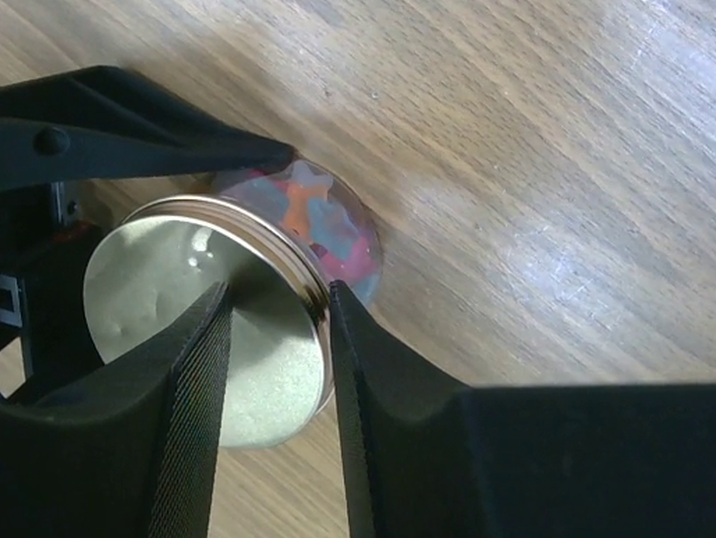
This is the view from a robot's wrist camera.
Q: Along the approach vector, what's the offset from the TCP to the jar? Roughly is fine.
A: approx. 1 cm
